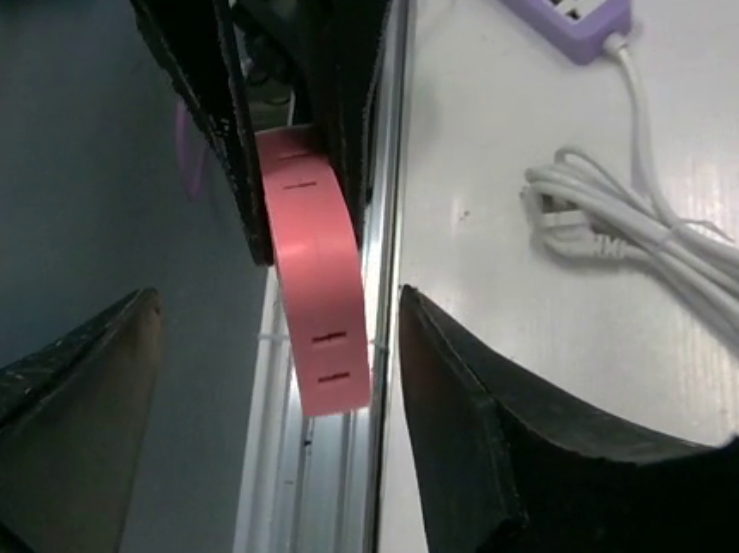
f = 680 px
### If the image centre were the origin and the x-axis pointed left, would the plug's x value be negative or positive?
negative

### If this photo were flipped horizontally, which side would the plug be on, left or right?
left

